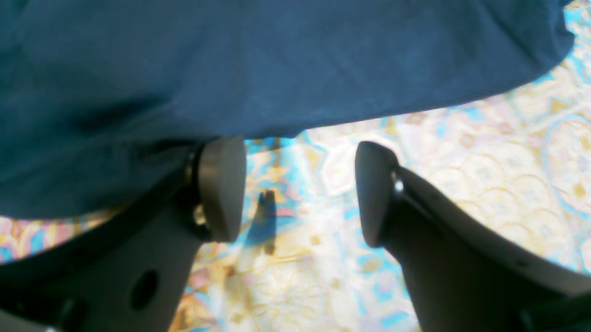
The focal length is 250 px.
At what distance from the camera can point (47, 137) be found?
19.1cm

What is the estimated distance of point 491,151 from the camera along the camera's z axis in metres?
0.205

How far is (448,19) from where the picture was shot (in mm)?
207

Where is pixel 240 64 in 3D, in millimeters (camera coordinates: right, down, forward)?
(-44, -81, 202)

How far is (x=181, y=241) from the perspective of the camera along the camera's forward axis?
0.079 m

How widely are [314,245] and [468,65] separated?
0.605ft

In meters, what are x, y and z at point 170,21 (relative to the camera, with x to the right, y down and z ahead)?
(-0.103, -0.119, 0.206)

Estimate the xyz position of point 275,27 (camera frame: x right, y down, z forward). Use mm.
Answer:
(-16, -113, 206)

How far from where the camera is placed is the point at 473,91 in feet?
0.655

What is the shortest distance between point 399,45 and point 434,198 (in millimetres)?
173

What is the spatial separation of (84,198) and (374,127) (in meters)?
0.227

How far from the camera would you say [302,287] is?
0.184 m

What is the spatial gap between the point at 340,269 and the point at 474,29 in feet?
0.724

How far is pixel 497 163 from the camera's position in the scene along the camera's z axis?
20.3 cm

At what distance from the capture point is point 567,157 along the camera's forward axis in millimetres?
205

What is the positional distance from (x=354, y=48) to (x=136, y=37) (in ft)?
0.575

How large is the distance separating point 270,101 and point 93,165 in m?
0.139

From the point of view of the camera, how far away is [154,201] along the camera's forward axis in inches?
2.86
